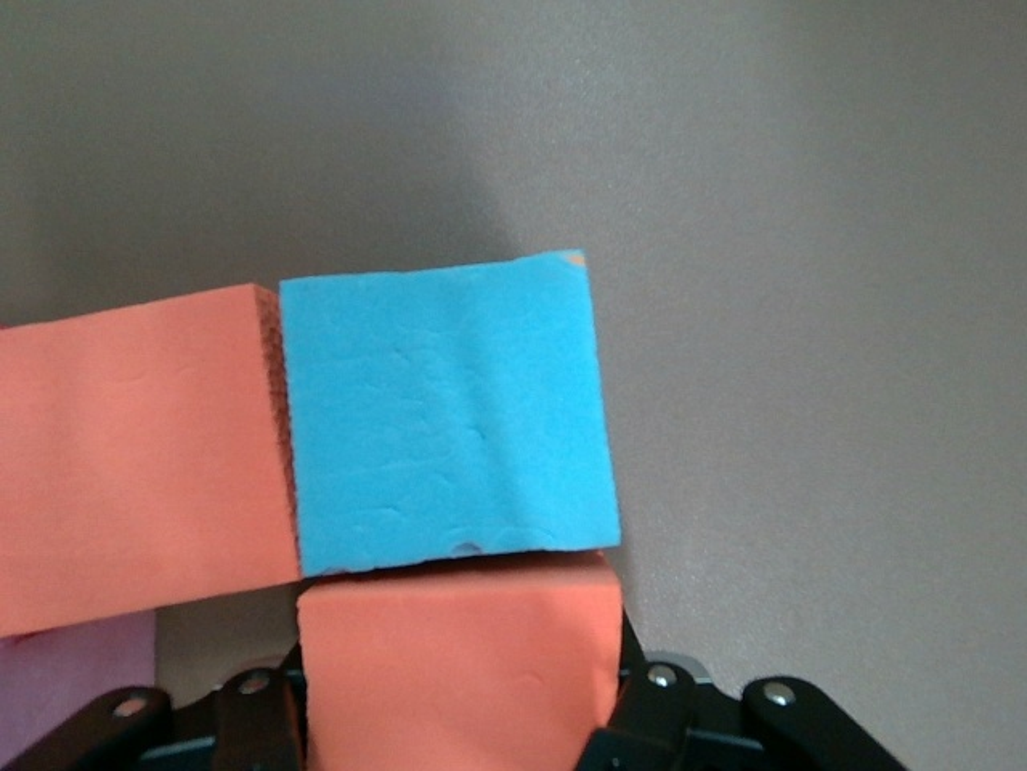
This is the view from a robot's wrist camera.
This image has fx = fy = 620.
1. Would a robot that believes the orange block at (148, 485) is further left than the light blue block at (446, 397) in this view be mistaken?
No.
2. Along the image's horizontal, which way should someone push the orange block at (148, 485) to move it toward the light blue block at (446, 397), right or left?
Right.
